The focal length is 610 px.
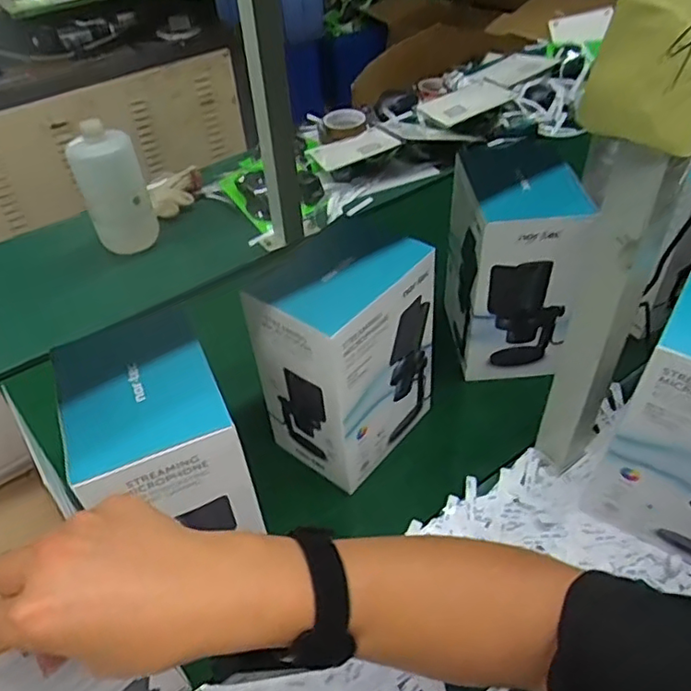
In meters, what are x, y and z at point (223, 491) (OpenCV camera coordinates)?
(-0.095, 0.114, 0.473)

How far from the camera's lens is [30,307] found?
90.6 centimetres

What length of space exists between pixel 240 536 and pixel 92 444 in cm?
16.0

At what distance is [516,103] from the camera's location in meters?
1.244

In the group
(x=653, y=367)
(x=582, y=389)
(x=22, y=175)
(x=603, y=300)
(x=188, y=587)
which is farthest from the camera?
(x=22, y=175)

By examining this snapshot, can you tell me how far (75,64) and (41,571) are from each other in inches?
73.28

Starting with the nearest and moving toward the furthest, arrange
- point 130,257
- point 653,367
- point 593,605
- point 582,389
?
point 593,605
point 653,367
point 582,389
point 130,257

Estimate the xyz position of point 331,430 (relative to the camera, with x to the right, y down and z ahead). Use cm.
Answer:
(-1.4, 8.3, 59.0)

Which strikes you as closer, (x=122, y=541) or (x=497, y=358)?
(x=122, y=541)

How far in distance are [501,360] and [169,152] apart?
175.2 centimetres

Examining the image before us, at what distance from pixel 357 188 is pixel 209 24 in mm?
1121

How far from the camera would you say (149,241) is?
99.5 centimetres

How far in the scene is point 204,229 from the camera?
1040 millimetres

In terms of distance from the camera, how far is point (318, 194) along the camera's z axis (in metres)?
1.041

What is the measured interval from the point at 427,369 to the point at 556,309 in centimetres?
16.4

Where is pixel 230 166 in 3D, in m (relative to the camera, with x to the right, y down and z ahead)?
(-0.226, -0.353, 1.193)

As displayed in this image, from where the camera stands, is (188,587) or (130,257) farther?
(130,257)

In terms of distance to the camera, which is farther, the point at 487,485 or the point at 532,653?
the point at 487,485

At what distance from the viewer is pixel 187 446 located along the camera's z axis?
43.0cm

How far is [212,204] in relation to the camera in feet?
3.635

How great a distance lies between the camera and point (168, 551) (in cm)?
30.7

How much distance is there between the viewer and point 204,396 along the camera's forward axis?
447mm

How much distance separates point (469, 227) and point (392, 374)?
189 mm
